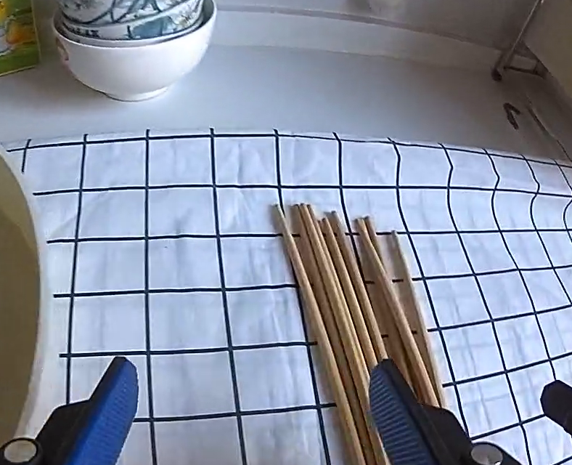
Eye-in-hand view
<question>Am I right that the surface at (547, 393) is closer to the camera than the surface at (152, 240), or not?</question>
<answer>yes</answer>
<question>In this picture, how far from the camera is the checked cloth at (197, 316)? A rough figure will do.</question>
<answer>257 millimeters</answer>
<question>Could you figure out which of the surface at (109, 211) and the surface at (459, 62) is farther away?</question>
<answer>the surface at (459, 62)</answer>
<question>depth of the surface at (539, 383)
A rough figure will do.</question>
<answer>275 millimeters</answer>
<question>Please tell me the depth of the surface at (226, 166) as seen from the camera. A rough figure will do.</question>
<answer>316 millimeters</answer>
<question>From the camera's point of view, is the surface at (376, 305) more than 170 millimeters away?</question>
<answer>yes</answer>
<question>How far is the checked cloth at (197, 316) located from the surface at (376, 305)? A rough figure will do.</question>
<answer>115 millimeters</answer>
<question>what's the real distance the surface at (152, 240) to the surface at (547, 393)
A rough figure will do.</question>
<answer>246 millimeters</answer>
